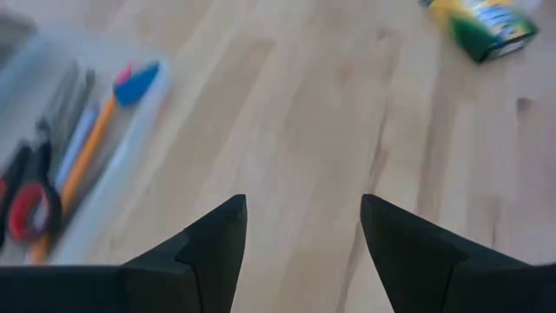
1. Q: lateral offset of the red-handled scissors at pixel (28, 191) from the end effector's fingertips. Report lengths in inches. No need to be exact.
Approximately 8 inches to the left.
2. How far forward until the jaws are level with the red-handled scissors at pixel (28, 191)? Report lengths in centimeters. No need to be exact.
Roughly 10 centimeters ahead of the tips.
